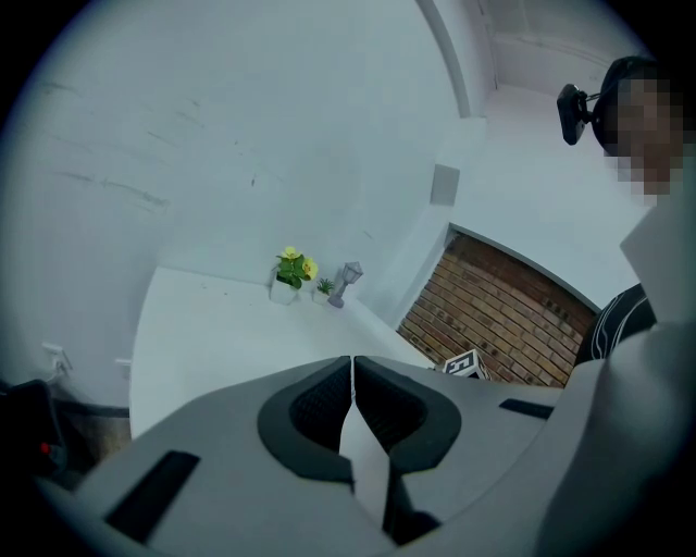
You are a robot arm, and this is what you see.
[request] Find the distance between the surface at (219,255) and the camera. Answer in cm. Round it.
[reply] 34
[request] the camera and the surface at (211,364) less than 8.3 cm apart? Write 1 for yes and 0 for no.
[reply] 0
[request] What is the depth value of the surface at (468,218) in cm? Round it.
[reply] 78
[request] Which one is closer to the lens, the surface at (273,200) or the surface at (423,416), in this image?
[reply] surface at (423,416)
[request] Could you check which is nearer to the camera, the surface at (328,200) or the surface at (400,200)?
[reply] surface at (328,200)
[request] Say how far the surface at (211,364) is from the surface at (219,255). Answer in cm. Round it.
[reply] 27
